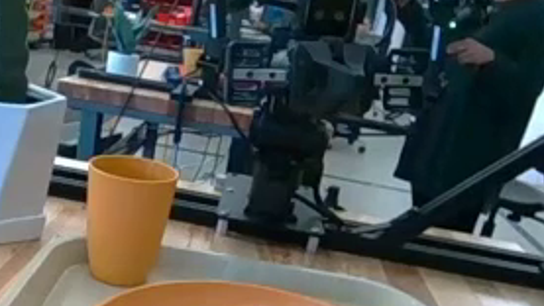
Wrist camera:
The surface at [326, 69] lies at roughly 0.564 m from the camera.
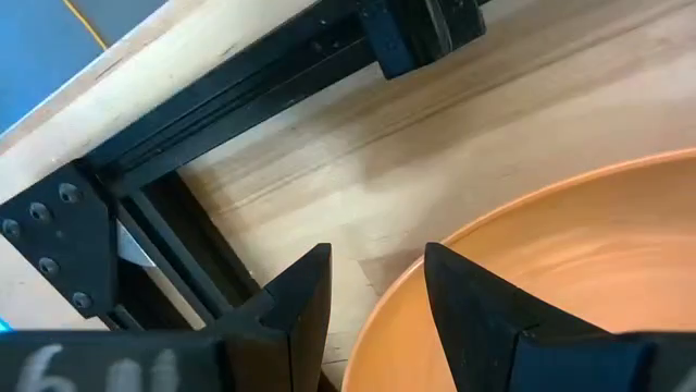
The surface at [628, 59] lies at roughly 0.097 m from the camera.
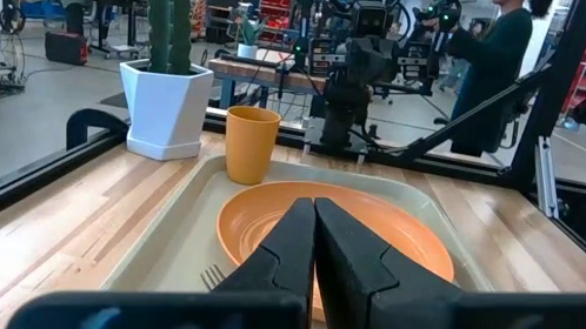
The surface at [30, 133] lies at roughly 2.567 m from the camera.
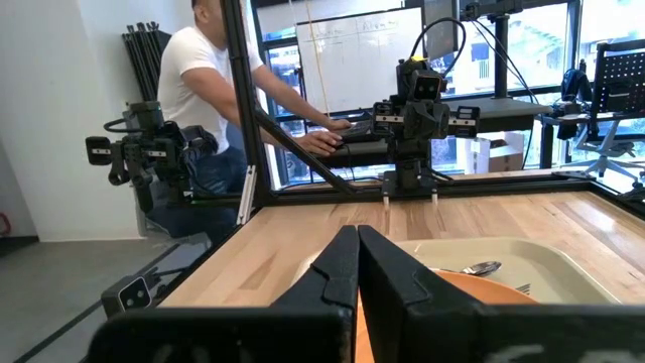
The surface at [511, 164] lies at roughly 2.841 m from the camera.
